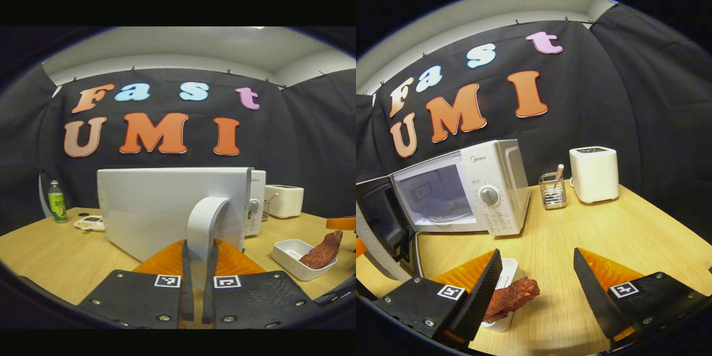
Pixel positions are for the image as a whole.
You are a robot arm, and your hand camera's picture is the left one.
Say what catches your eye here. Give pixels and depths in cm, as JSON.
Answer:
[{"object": "door handle", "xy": [203, 218], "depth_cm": 12.3}]

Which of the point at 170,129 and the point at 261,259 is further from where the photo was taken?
the point at 170,129

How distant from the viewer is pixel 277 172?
87.0 cm

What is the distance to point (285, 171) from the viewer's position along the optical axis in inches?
34.23

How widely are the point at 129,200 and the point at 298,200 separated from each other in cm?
65.2

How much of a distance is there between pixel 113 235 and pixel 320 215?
100.8 centimetres

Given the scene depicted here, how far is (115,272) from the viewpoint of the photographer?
0.07 metres

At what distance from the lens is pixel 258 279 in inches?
2.42

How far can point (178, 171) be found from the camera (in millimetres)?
166

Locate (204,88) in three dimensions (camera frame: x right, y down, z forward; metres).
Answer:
(0.163, -0.704, 0.909)

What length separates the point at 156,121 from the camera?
0.88 metres

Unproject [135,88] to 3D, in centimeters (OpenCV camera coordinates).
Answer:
(-32.5, -73.6, 94.3)

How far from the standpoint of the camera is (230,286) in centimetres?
6.1

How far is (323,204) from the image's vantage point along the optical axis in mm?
614

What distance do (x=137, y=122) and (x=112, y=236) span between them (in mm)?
768

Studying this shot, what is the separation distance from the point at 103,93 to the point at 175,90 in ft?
1.80

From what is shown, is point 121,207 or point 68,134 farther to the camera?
point 68,134

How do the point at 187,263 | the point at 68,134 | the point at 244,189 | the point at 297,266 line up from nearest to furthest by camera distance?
the point at 187,263 → the point at 244,189 → the point at 297,266 → the point at 68,134
